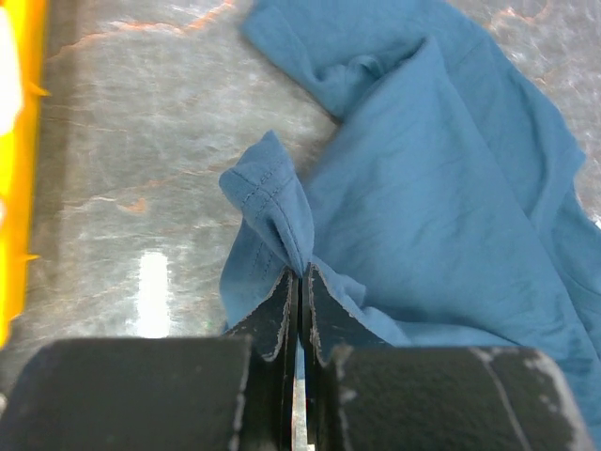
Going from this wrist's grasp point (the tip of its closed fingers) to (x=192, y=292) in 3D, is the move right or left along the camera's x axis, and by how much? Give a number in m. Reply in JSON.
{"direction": "left", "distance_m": 0.096}

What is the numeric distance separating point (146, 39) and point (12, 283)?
0.211 meters

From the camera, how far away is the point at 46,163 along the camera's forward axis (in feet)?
0.945

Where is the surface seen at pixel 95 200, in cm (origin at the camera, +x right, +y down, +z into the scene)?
(-17.1, -2.2, 29.7)

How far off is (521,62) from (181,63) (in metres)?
0.345

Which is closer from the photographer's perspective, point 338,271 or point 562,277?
point 338,271

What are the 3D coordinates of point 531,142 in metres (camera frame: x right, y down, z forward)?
(0.231, -0.087, 0.374)

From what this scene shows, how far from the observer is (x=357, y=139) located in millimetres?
327

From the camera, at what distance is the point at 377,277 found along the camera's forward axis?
0.344 m

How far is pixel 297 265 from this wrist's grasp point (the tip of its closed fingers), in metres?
0.014

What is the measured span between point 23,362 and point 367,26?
1.354ft

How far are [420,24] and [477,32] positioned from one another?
0.059 m

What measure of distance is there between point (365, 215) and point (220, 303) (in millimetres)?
152

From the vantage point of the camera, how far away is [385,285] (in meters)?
0.345

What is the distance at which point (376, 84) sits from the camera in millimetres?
336

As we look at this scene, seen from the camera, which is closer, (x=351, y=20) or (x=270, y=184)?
(x=270, y=184)

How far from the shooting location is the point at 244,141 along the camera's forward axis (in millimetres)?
322

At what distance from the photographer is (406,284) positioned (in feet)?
1.146

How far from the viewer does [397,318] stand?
35.1cm

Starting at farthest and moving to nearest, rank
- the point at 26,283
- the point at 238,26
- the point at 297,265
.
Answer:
the point at 238,26, the point at 26,283, the point at 297,265

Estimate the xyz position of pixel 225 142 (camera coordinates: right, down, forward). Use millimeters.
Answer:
(-69, -73, 319)

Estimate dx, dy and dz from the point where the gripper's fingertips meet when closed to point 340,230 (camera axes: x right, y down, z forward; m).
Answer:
(0.033, -0.015, 0.187)

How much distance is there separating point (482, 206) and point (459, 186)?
0.101ft

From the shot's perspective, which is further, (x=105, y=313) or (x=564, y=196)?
(x=564, y=196)

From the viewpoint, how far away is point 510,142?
37.3 cm

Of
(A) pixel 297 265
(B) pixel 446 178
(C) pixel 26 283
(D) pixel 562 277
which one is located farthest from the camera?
(D) pixel 562 277

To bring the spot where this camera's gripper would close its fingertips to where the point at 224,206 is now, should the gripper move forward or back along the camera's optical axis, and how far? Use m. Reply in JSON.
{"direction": "forward", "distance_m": 0.171}
